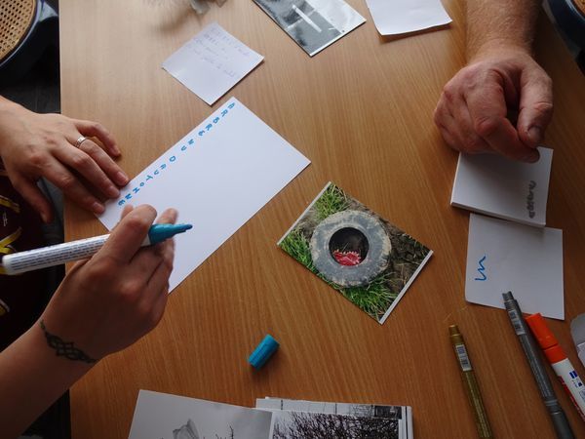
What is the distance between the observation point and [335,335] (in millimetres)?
601

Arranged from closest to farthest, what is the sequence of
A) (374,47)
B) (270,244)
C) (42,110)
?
(270,244)
(374,47)
(42,110)

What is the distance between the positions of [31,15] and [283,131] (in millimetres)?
710

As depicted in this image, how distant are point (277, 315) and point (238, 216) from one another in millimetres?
169

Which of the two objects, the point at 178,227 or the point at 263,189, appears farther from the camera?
the point at 263,189

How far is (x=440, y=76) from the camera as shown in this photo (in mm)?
776

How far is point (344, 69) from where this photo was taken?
78 cm

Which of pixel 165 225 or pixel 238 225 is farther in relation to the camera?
pixel 238 225

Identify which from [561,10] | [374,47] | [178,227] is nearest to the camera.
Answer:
[178,227]

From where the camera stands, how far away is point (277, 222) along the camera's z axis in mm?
667

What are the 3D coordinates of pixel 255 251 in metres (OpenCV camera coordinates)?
(-0.06, 0.05, 0.65)

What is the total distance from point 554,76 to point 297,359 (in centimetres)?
68

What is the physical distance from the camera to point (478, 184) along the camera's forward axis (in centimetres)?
69

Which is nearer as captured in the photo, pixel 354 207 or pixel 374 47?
pixel 354 207

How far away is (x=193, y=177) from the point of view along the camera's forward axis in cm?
70

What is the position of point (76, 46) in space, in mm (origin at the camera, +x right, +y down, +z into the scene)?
(-417, -334, 817)

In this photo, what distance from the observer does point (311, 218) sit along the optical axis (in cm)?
67

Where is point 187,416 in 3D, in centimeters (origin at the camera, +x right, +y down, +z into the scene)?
(-14, 26, 56)

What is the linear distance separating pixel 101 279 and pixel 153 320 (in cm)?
8

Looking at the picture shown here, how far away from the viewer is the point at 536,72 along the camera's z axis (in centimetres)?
70

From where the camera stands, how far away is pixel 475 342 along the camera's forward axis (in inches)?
23.4

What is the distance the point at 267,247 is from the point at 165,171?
220mm

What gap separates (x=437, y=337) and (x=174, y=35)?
715mm
